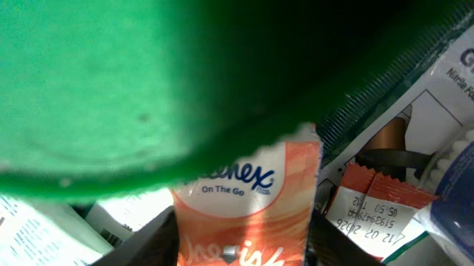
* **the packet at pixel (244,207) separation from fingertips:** 23 mm
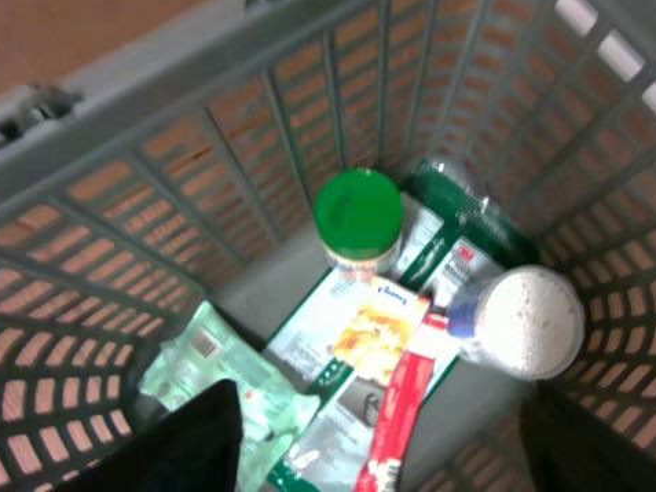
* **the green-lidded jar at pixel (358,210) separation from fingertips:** 243 mm
